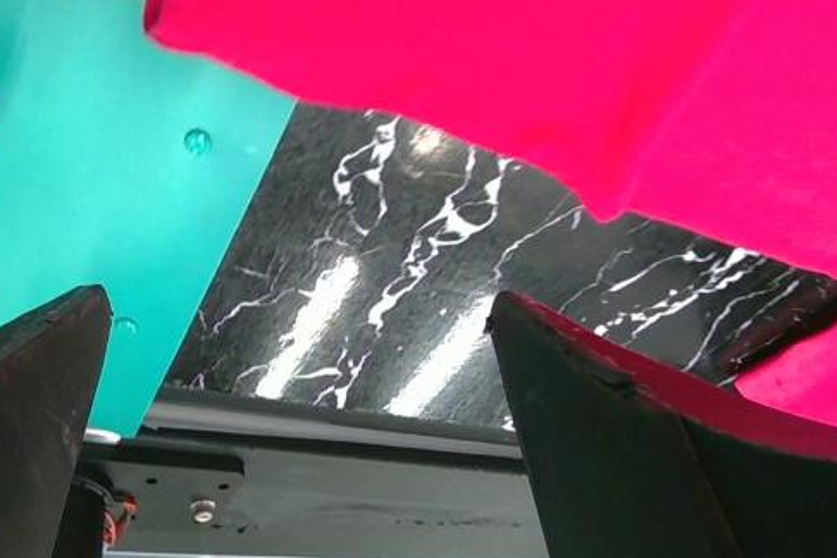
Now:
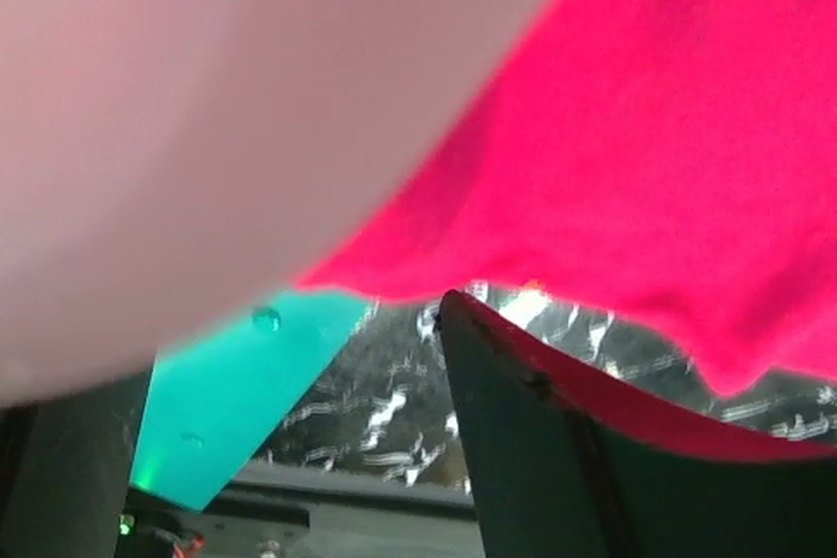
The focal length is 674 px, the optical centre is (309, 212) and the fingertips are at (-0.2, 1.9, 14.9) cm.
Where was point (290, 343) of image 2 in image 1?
[220, 167]
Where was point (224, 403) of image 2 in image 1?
[158, 265]
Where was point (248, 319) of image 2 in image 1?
[180, 142]
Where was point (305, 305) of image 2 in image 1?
[232, 117]
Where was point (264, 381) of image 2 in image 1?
[196, 226]
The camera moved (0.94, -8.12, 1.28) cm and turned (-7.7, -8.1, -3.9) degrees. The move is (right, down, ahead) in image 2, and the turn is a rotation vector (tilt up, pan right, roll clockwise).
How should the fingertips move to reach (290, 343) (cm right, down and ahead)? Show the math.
In image 1: (220, 167)
Lens distortion: small
With the camera's turn undone = (220, 167) rotated by (7.7, 8.1, 3.9) degrees = (322, 73)
Shift in y = 73 − 343 = -270 px
Pixels from centre = 73 − 212 = -139 px
Depth = (focal length × move down − pixels from centre × move ahead) / shift = (674 × (-8.12) − (-139) × 1.28) / (-270) = (-5472.88 − (-177.92)) / (-270) = -5294.96 / (-270) = 19.6 cm
Right of the camera = (x − centre x) × depth / focal length = (290 − 309) × 19.6 / 674 = -0.6 cm
Down from the camera = (y − centre y) × depth / focal length = (343 − 212) × 19.6 / 674 = 3.8 cm
Offset = (right, down, depth) − fingertips = (-0.6, 3.8, 19.6) − (-0.2, 1.9, 14.9) = (-0.4, 1.9, 4.7) cm
Would the fingertips close on that exact spot? no
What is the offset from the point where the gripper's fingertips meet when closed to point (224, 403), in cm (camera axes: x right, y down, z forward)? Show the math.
In image 1: (158, 265)
Lens distortion: small
With the camera's turn undone = (158, 265) rotated by (7.7, 8.1, 3.9) degrees = (256, 167)
Shift in y = 167 − 403 = -236 px
Pixels from centre = 167 − 212 = -45 px
Depth = (focal length × move down − pixels from centre × move ahead) / shift = (674 × (-8.12) − (-45) × 1.28) / (-236) = (-5472.88 − (-57.6)) / (-236) = -5415.28 / (-236) = 22.9 cm
Right of the camera = (x − centre x) × depth / focal length = (224 − 309) × 22.9 / 674 = -2.9 cm
Down from the camera = (y − centre y) × depth / focal length = (403 − 212) × 22.9 / 674 = 6.5 cm
Offset = (right, down, depth) − fingertips = (-2.9, 6.5, 22.9) − (-0.2, 1.9, 14.9) = (-2.7, 4.6, 8.0) cm
Would the fingertips close on that exact spot? no
